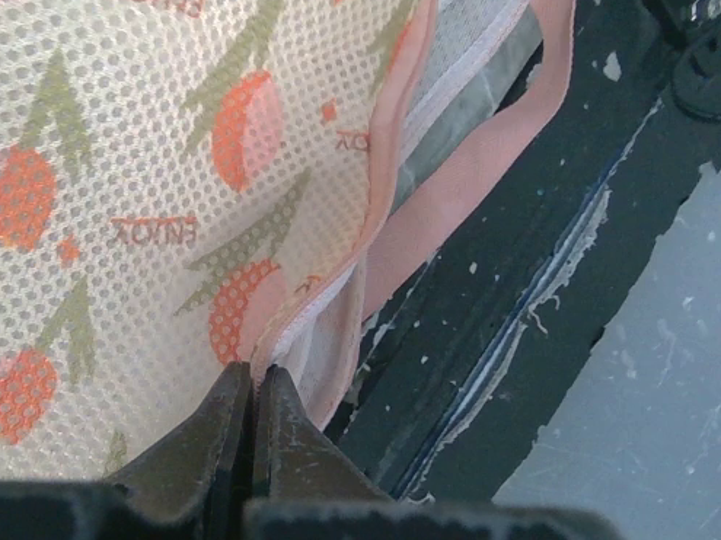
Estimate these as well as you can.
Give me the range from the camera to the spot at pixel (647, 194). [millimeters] 295
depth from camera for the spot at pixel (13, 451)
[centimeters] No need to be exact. 14
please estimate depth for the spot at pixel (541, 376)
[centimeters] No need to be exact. 29
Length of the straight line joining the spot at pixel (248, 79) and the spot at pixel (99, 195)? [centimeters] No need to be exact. 5
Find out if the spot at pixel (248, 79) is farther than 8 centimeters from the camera yes
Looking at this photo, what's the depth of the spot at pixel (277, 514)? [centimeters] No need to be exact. 3
